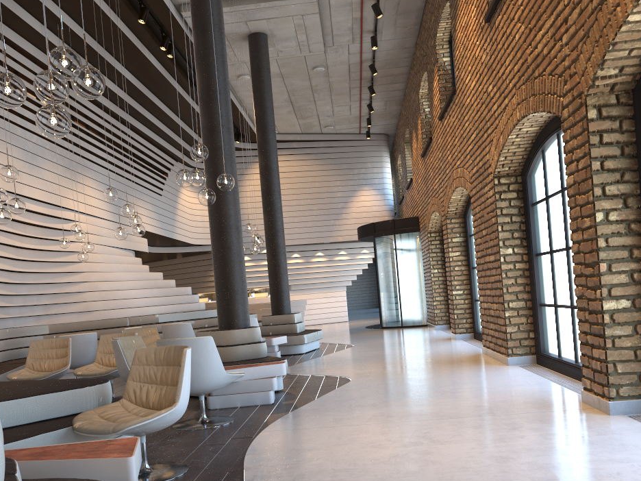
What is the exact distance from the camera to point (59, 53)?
3211mm

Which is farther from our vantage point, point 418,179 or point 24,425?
point 418,179

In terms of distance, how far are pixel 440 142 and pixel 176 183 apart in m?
8.95

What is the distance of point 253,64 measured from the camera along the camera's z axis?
38.5 feet

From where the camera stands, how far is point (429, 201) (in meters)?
13.0

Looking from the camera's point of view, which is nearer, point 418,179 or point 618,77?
point 618,77

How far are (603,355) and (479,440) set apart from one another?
1182mm

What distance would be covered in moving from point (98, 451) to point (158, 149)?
14.3m

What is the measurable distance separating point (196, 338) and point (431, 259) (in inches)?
376

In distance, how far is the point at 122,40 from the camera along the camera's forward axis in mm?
11027

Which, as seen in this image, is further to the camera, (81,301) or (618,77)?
(81,301)

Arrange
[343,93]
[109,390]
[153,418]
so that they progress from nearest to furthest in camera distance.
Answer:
[153,418]
[109,390]
[343,93]

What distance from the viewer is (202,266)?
20.5 meters

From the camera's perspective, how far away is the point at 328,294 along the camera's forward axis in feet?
69.2

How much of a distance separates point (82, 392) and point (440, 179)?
8.77 m

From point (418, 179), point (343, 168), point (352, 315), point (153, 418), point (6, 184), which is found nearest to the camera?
point (153, 418)

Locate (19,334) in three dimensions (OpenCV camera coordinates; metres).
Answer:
(-5.08, 1.57, 10.05)

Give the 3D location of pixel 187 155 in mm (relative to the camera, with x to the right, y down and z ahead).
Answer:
(-3880, -2453, 18002)

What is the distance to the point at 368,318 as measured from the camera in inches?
862

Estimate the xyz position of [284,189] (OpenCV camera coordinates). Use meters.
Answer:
(-1.15, -1.62, 19.63)

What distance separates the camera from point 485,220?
7.73m

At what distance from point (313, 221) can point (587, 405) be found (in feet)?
50.7

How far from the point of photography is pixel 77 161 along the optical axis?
1112 cm
